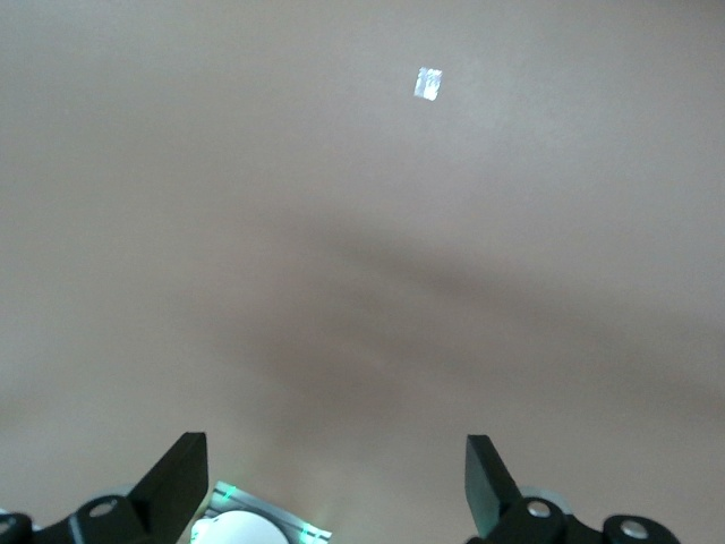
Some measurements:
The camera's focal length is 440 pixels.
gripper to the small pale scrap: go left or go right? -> right
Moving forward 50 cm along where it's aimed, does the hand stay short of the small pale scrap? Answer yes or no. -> no
